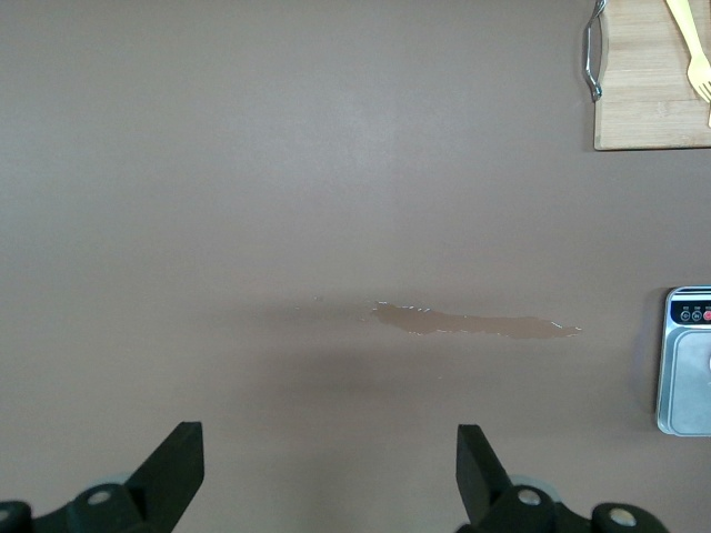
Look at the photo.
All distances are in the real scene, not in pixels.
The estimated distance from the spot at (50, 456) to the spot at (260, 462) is 305 mm.
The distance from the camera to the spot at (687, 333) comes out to 545 mm.
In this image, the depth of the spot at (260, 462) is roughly 613 mm.
